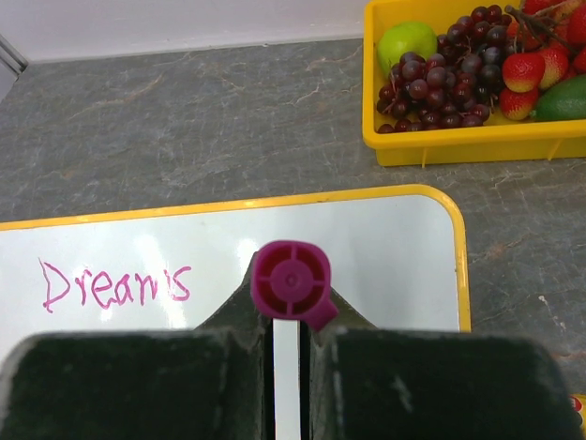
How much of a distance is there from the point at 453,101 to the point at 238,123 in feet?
0.911

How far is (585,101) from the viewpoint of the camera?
13.48 inches

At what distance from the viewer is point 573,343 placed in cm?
29.9

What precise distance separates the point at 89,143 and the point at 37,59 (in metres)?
0.346

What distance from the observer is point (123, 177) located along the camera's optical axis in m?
0.513

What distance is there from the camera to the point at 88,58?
27.25 inches

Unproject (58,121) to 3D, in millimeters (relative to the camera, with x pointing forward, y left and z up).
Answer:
(614, 397, 167)

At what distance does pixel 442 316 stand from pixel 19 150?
0.688 metres

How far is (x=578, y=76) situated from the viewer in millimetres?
357

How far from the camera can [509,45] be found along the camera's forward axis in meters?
0.384

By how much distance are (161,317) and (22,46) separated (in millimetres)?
793

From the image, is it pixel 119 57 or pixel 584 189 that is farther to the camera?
pixel 119 57

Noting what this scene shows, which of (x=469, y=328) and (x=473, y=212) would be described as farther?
(x=473, y=212)

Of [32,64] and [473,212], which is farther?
[32,64]

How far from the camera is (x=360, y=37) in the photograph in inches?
21.58

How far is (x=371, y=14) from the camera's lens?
0.466 meters

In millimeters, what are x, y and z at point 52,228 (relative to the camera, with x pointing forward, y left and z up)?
(254, 168, -6)

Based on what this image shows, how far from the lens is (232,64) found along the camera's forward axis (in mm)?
582

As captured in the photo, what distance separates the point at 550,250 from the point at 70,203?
1.913 ft

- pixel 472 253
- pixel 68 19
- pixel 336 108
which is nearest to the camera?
pixel 472 253

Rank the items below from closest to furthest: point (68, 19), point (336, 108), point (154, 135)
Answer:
1. point (336, 108)
2. point (154, 135)
3. point (68, 19)

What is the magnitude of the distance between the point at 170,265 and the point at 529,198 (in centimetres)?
34.8

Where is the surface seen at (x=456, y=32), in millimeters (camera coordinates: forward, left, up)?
(422, -190, 219)
